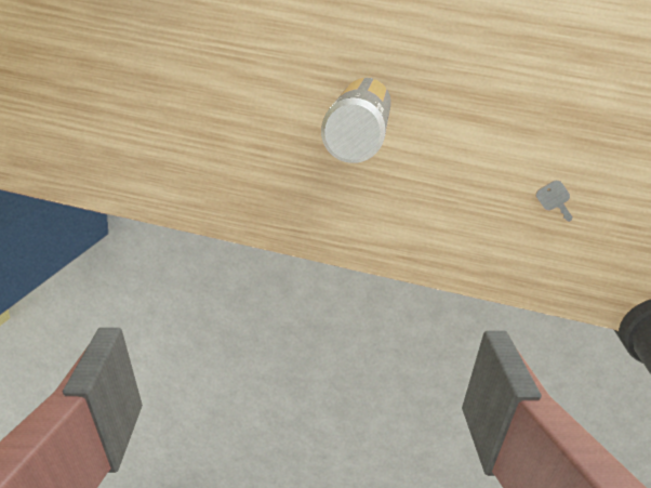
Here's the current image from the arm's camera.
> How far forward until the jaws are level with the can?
29.0 centimeters
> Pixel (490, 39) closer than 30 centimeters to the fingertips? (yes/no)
no
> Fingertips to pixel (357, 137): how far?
29.5 centimeters
